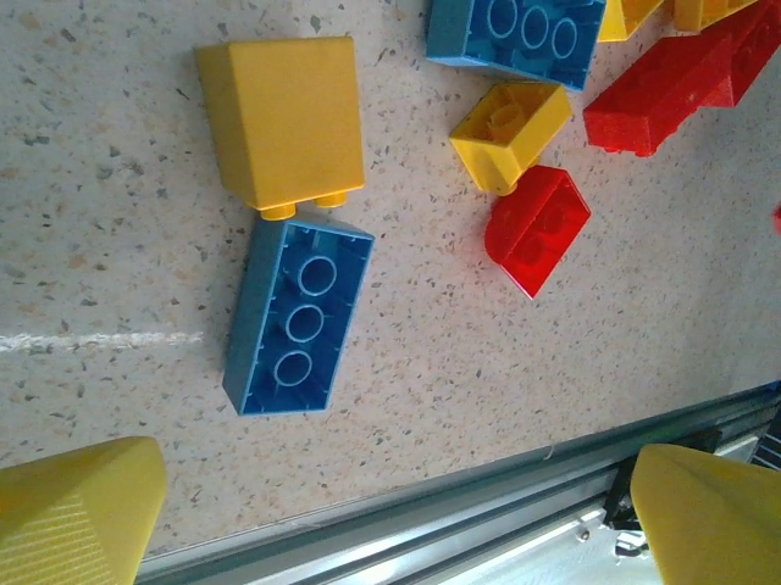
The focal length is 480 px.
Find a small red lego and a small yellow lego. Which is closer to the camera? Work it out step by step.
Small red lego: pixel (537, 230), depth ≈ 20.0 cm
Small yellow lego: pixel (511, 133), depth ≈ 16.9 cm
Depths: 16.9 < 20.0
Closer: small yellow lego
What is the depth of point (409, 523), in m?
0.27
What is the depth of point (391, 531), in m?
0.26
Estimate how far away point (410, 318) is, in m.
0.21
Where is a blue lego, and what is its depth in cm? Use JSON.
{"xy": [299, 311], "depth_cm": 15.4}
